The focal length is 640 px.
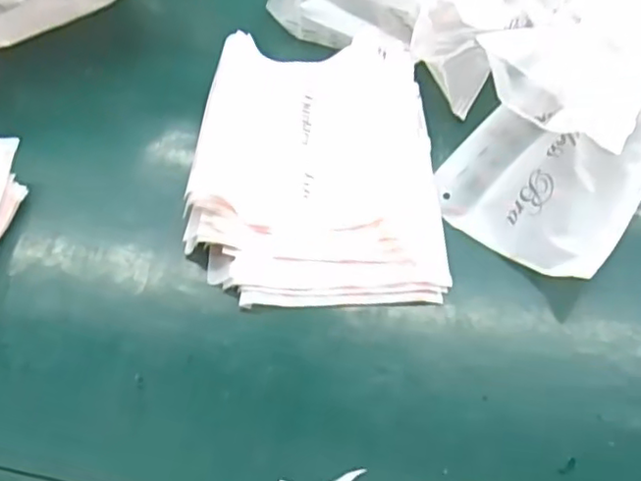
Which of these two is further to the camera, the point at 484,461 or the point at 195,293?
the point at 195,293

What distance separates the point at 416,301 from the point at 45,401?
261 millimetres

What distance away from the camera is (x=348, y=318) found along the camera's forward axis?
0.444m

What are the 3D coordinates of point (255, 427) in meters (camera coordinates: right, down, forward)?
(-0.041, 0.117, 0.399)

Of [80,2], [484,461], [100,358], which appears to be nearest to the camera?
[484,461]

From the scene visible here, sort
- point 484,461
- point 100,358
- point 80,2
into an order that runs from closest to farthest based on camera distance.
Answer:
point 484,461
point 100,358
point 80,2

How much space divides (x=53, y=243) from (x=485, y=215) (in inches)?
13.16

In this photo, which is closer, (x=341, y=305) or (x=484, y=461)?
(x=484, y=461)

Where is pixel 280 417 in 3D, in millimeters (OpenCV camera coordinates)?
(-25, 111, 400)

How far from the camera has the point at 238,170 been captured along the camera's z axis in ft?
1.663

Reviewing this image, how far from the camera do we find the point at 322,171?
523 millimetres

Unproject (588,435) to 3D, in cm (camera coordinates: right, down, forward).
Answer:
(16.5, 12.0, 39.9)

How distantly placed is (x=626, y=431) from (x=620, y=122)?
0.220 metres

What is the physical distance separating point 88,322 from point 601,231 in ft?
1.214

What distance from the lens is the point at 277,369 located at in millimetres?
420

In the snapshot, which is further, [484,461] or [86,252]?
[86,252]

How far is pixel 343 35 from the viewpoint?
24.53 inches

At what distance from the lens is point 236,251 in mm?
470

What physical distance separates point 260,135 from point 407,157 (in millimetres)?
125

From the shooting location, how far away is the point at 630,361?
0.429 m

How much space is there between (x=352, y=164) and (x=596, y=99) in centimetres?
19.0

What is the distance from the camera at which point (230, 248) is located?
1.547 feet

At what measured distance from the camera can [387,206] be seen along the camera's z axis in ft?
1.633
